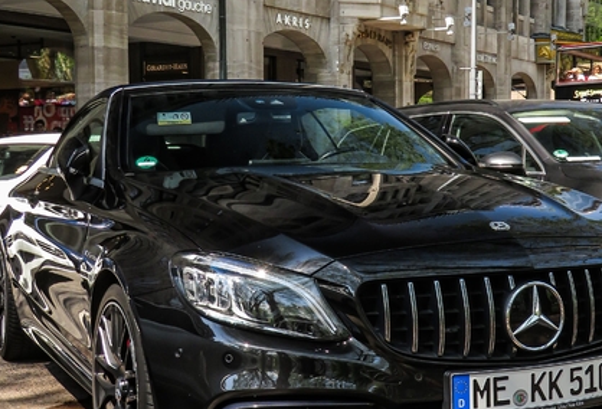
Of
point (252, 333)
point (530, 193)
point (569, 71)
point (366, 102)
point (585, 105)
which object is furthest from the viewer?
point (569, 71)

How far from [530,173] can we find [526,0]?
38298 mm

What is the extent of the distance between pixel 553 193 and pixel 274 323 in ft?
5.15

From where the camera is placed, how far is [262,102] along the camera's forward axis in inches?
198

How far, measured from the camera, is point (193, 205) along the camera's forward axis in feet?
12.8

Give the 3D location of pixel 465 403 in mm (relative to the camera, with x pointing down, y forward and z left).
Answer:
(601, 3312, -496)

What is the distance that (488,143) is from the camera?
8060 millimetres

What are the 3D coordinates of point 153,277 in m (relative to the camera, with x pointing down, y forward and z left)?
(0.23, 3.59, 0.47)

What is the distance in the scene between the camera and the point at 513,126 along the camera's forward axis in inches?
313

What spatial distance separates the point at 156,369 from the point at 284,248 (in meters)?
0.56

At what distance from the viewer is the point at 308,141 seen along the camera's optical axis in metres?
4.84

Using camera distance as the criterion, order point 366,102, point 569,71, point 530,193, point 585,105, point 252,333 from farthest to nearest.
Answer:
point 569,71 → point 585,105 → point 366,102 → point 530,193 → point 252,333

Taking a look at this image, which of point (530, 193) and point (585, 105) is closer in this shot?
point (530, 193)

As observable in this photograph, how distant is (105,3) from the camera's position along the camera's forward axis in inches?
919

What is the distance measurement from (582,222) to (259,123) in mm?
1599

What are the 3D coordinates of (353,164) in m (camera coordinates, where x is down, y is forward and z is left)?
(-0.17, 4.71, -0.22)

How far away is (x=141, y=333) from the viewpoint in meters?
3.55

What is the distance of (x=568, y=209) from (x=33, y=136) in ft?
21.6

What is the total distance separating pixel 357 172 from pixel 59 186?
5.01 ft

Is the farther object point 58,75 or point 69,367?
point 58,75

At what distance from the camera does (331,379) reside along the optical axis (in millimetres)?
3239

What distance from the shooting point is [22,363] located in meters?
6.42

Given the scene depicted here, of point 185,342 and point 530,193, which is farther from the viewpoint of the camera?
point 530,193
